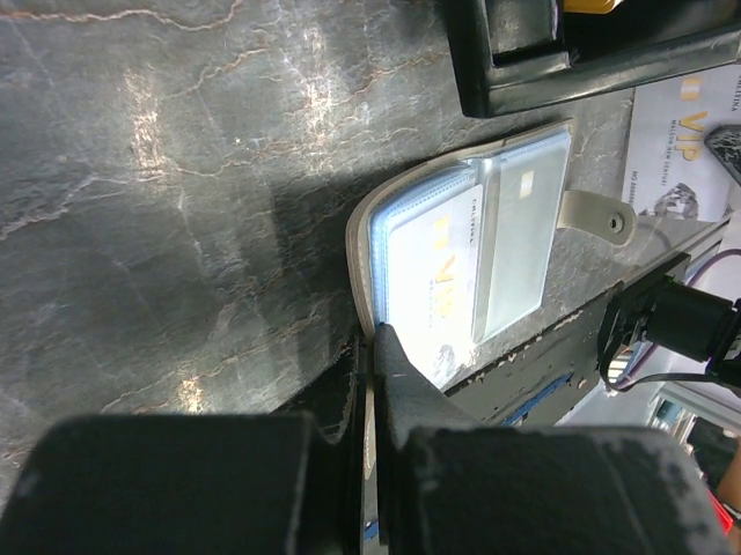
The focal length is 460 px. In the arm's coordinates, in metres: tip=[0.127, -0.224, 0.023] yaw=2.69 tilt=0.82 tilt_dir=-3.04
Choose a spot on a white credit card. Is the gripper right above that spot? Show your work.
White credit card: at (433, 249)
Spot straight below the gripper: (336, 317)
Offset right in the picture ≈ 0.033 m
Offset up in the picture ≈ 0.021 m
Picture right, in the arm's axes = (cos(yaw), sin(yaw)) = (cos(2.69), sin(2.69)) = (-0.900, 0.436)
Picture up, in the arm's axes = (-sin(yaw), cos(yaw)) = (-0.436, -0.900)
Move = offset right × picture right + offset up × picture up = 0.033 × (-0.900, 0.436) + 0.021 × (-0.436, -0.900) = (-0.039, -0.005) m
New position = tip + move = (0.127, -0.224) + (-0.039, -0.005) = (0.088, -0.229) m
Distance to move = √((-0.039)² + (-0.005)²) = 0.039 m
Lined up (within 0.02 m)? 0.039 ≥ 0.02, so no
